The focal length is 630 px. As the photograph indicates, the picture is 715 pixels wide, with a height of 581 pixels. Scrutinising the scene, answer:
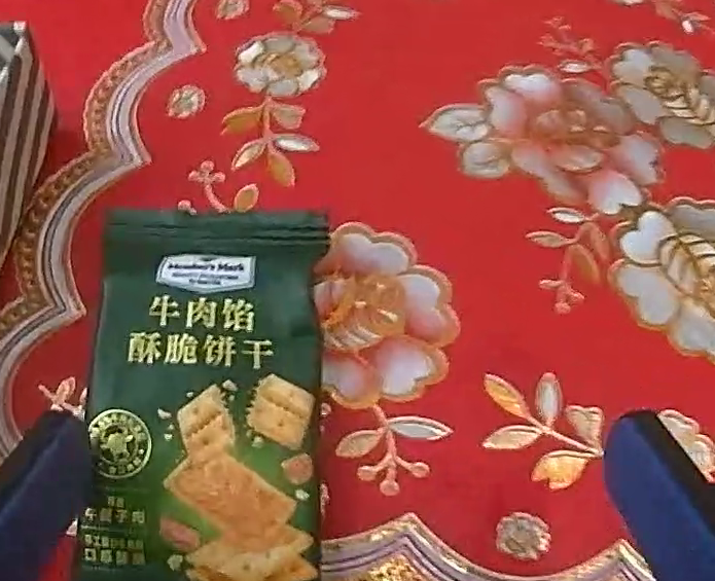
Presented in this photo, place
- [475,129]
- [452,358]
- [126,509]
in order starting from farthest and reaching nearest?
[475,129] > [452,358] > [126,509]

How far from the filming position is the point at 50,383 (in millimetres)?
128

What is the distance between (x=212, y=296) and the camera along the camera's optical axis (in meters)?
0.130

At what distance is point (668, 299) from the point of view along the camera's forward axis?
0.159 metres

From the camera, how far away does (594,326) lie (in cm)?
15.3

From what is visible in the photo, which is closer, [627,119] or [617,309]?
[617,309]

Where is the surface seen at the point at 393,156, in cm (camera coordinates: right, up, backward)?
(1.0, 3.6, -16.8)

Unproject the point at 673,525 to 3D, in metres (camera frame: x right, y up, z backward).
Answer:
(0.048, -0.037, -0.083)

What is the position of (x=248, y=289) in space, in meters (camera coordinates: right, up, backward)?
(-0.023, 0.000, -0.131)

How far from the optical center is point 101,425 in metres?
0.117

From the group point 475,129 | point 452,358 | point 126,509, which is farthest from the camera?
point 475,129

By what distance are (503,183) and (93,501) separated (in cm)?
12.9

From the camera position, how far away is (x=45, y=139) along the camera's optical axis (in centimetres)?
14.8

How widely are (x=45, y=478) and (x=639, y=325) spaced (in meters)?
0.141

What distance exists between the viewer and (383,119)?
0.173 m

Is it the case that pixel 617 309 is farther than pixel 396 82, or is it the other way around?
pixel 396 82

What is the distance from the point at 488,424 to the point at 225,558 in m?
0.064

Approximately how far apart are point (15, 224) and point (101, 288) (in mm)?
34

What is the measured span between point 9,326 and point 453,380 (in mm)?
104

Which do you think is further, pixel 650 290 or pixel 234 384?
pixel 650 290

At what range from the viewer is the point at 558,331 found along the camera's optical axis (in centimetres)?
15.1

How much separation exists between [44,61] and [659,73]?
0.696 ft

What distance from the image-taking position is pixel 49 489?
0.299ft
